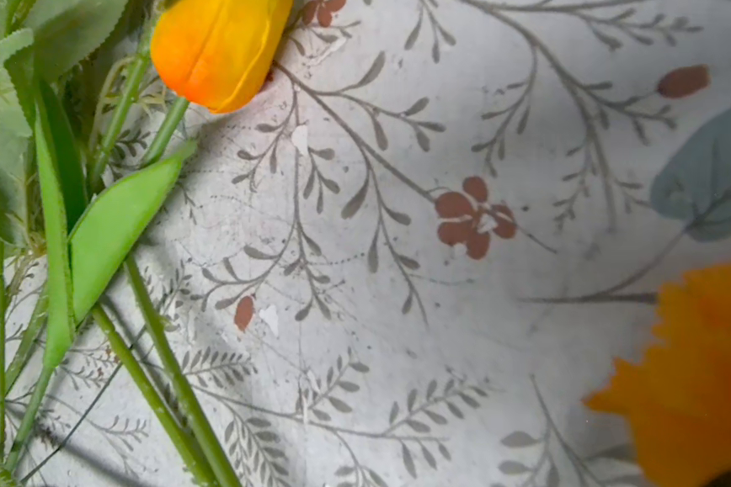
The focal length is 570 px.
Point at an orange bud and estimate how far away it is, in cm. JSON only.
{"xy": [216, 37], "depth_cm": 15.7}
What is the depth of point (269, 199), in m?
0.182
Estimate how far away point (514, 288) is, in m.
0.132
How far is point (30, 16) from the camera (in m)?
0.218
